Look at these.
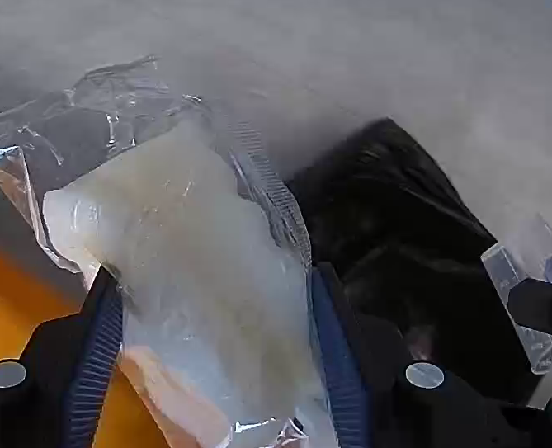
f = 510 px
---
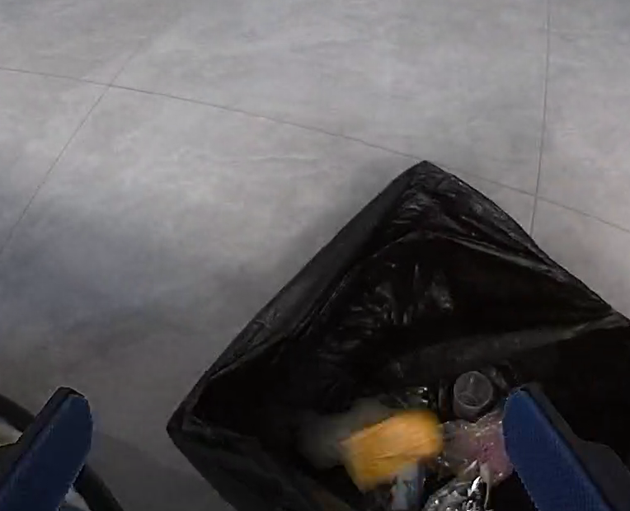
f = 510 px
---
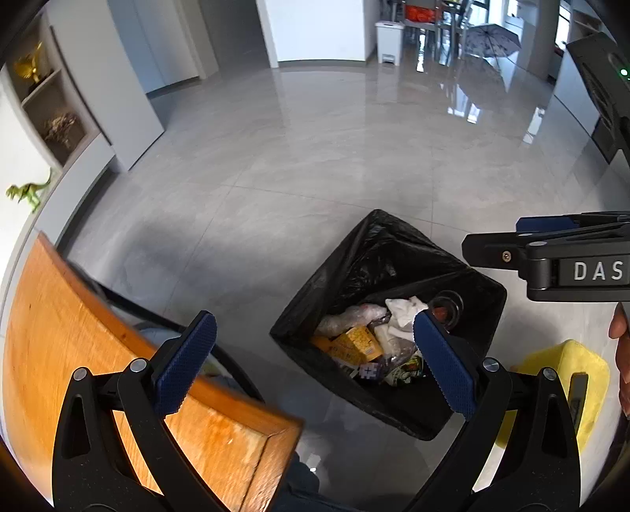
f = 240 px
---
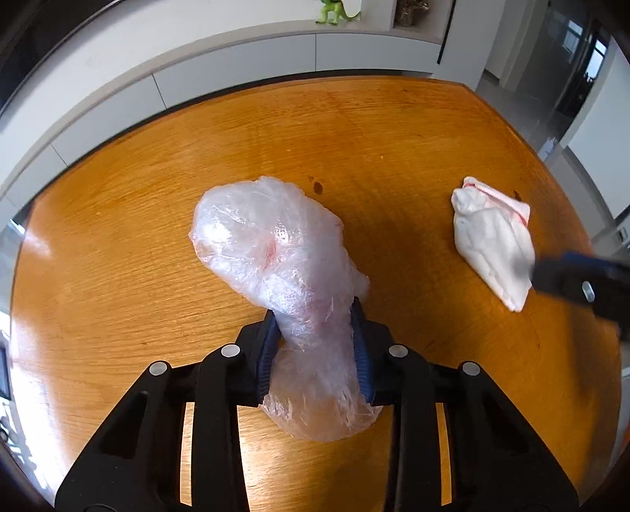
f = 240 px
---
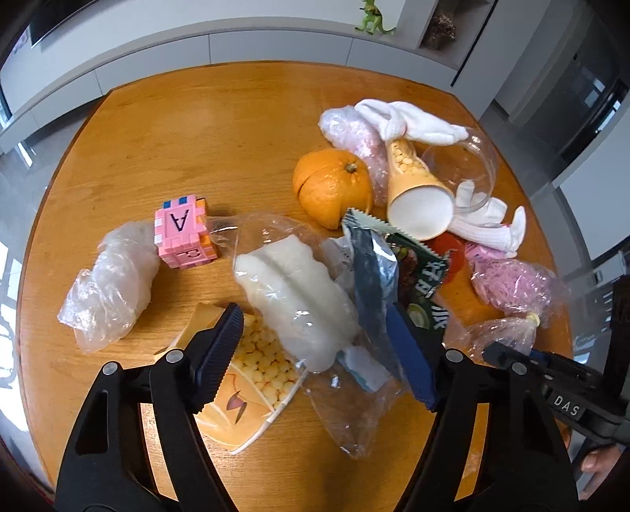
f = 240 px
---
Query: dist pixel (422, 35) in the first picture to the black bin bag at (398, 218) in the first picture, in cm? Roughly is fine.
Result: 57
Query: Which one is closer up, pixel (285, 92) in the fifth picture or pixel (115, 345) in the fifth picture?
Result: pixel (115, 345) in the fifth picture
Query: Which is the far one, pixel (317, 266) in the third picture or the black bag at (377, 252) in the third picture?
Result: pixel (317, 266) in the third picture
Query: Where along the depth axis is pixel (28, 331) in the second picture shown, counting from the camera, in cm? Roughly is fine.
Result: 62
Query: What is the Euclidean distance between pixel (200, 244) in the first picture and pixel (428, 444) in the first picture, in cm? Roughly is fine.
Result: 6
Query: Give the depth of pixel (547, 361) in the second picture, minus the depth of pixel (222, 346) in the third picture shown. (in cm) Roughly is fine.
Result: -15
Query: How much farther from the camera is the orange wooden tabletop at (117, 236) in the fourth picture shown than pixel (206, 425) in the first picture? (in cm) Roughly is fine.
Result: 3
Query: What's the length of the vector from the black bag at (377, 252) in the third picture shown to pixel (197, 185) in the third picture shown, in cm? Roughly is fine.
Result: 83
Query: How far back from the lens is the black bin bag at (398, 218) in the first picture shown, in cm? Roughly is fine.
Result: 53
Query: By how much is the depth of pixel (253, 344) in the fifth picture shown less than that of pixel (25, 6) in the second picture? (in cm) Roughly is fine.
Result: 80
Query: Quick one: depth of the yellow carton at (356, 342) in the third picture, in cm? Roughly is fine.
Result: 46
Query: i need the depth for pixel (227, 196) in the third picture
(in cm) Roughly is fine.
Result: 85
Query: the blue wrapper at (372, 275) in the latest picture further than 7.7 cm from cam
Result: yes
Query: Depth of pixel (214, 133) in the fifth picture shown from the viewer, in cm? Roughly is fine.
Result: 22
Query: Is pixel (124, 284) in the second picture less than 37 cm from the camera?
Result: no
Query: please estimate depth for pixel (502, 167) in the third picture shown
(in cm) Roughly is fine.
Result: 75
